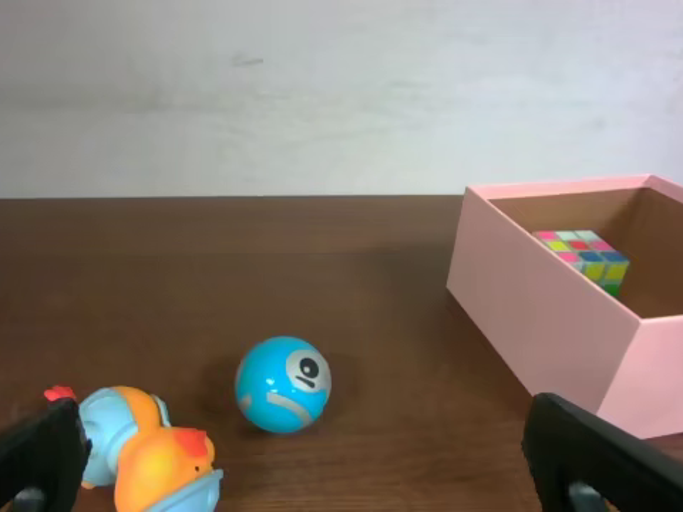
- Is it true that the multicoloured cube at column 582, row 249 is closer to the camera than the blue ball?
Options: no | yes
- no
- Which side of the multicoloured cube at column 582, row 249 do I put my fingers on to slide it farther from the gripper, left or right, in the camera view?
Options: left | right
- left
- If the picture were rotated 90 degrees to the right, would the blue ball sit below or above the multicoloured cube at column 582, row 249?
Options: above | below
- above
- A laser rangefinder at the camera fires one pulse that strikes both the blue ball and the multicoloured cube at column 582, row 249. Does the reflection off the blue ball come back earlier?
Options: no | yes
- yes
